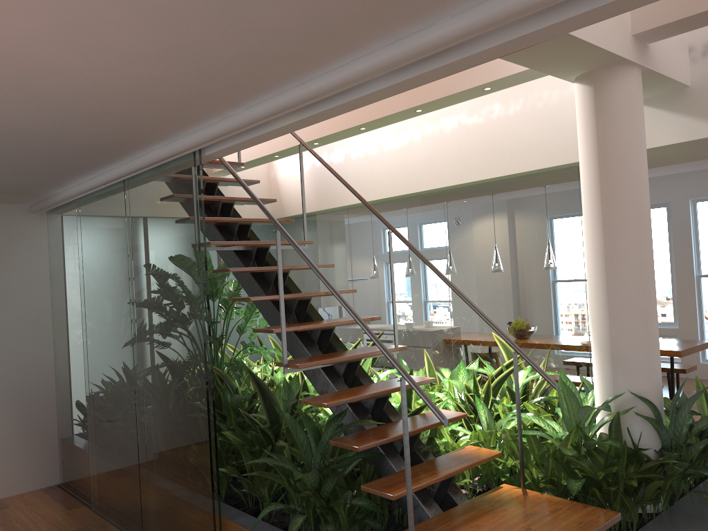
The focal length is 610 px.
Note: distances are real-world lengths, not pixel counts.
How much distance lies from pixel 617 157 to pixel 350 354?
1.69 meters

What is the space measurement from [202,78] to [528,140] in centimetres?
277

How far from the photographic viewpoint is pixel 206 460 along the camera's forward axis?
317cm

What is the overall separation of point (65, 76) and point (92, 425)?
3.04 metres

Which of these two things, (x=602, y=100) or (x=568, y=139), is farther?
(x=568, y=139)

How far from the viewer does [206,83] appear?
2.28 meters

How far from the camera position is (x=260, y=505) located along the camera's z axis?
10.8ft

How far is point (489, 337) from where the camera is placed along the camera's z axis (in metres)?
4.82

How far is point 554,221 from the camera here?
437 centimetres

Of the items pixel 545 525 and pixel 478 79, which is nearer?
pixel 545 525

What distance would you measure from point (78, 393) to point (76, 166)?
1.97m

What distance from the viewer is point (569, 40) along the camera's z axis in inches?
106

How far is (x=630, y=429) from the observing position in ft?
10.0

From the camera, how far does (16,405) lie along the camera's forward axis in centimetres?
496

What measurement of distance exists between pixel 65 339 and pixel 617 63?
4.39 m

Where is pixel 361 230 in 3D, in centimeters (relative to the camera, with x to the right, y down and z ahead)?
(7, -33, 587)

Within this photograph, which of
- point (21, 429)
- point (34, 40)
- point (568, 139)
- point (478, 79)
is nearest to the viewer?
point (34, 40)

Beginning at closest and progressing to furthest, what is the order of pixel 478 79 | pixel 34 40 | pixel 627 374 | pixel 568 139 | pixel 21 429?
pixel 34 40, pixel 627 374, pixel 478 79, pixel 568 139, pixel 21 429

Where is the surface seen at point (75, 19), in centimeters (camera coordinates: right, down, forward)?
(-77, -68, 168)

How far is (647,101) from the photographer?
372cm

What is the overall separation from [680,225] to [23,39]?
818 centimetres

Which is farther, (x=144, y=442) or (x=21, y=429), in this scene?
(x=21, y=429)

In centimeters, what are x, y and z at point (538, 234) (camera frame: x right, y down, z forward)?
(134, -22, 447)
